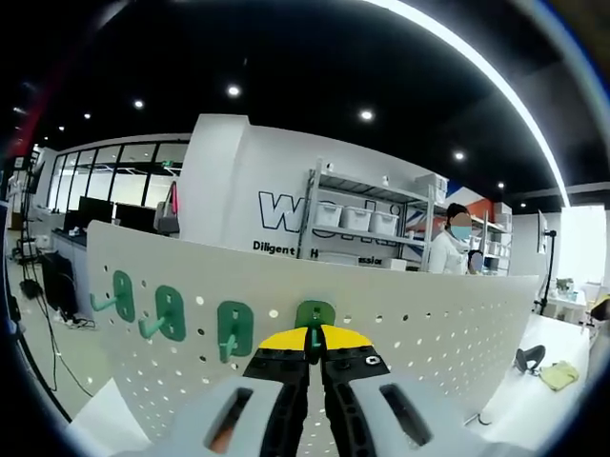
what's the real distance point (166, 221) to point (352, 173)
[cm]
247.3cm
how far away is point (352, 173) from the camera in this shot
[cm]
268.7cm
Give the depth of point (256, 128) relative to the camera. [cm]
248.0cm
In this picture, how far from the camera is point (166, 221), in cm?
187.2cm
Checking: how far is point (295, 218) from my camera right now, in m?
2.562m
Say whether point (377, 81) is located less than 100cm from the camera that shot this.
no
